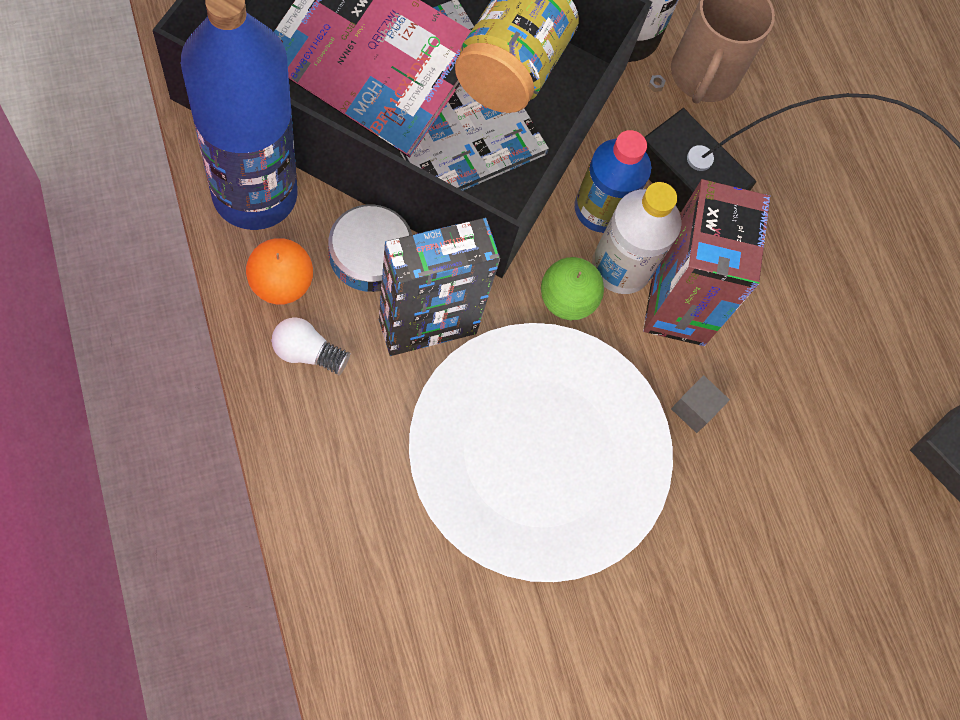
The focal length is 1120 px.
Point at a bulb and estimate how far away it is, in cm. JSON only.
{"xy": [307, 346], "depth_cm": 107.1}
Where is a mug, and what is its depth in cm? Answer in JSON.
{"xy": [716, 53], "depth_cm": 116.9}
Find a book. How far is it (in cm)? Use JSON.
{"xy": [375, 62], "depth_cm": 116.6}
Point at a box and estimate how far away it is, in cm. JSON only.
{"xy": [708, 263], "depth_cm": 100.7}
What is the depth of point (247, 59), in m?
0.906
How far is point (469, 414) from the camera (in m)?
1.101
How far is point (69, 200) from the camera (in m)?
1.783
